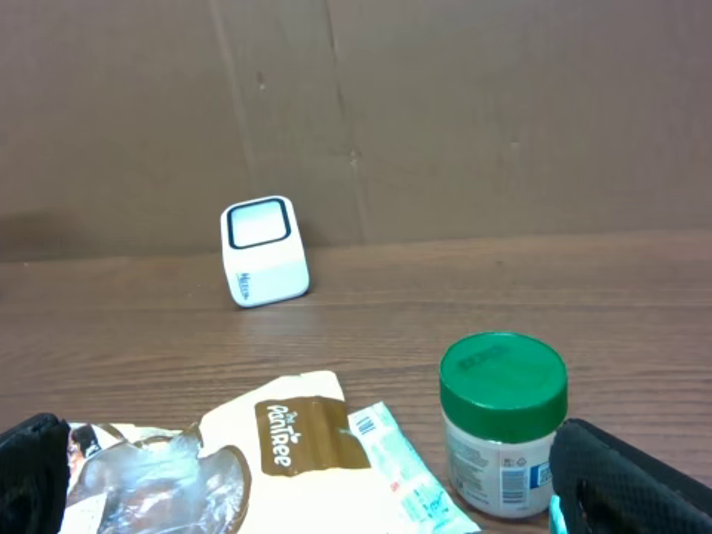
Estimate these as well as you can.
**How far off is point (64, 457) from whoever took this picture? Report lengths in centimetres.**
9.1cm.

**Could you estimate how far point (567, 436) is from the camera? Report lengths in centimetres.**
9.2cm.

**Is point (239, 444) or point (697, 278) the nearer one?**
Point (239, 444).

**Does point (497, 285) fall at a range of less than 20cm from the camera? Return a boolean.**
False

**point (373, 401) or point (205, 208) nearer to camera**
Point (373, 401).

